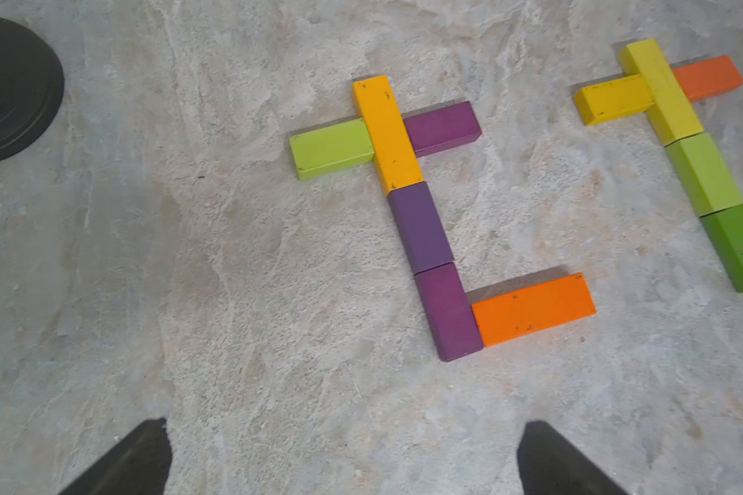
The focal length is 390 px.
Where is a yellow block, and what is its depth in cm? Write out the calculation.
Pixel: (396, 162)
Edges: (369, 79), (405, 187)
Span in the image = √((405 - 369)² + (187 - 79)²) = 114 px
Physical span ≈ 8.7 cm
Depth = focal length · physical span / span in the image = 390 · 8.7 / 114 = 29.8 cm
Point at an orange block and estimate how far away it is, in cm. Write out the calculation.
Pixel: (552, 303)
Edges: (478, 325), (589, 291)
Span in the image = √((589 - 478)² + (325 - 291)²) = 116 px
Physical span ≈ 8.5 cm
Depth = focal length · physical span / span in the image = 390 · 8.5 / 116 = 28.6 cm
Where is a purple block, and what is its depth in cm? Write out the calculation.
Pixel: (447, 305)
Edges: (427, 319), (470, 305)
Span in the image = √((470 - 427)² + (319 - 305)²) = 45 px
Physical span ≈ 3.1 cm
Depth = focal length · physical span / span in the image = 390 · 3.1 / 45 = 26.9 cm
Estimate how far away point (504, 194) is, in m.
0.307
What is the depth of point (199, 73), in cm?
31.6
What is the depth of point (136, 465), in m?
0.079
